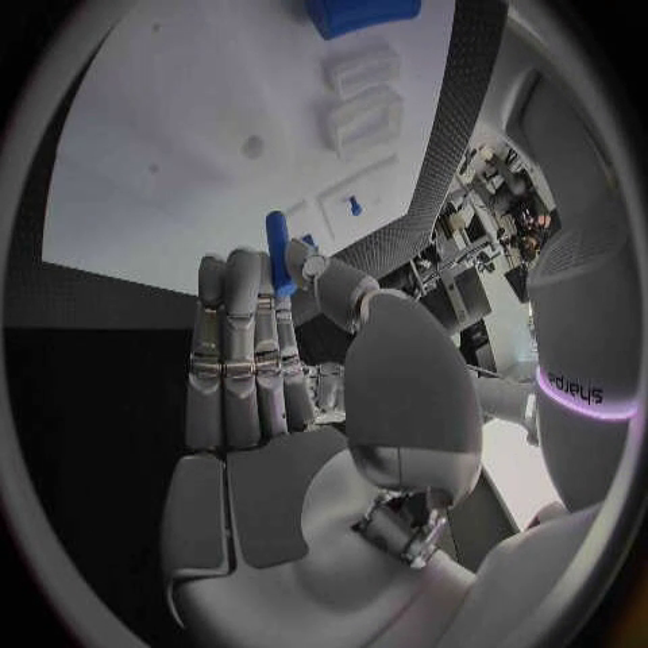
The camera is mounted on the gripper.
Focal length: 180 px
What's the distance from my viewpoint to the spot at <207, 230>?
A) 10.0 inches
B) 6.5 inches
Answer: B
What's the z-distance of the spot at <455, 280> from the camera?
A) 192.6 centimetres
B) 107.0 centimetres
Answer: B
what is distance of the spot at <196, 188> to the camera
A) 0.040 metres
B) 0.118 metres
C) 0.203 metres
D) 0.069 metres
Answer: B
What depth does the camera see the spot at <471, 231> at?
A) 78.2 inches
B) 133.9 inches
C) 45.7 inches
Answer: C
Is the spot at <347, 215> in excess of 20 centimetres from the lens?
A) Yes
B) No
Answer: A
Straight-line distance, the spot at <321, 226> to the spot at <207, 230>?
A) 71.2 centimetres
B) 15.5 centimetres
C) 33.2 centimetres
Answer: B
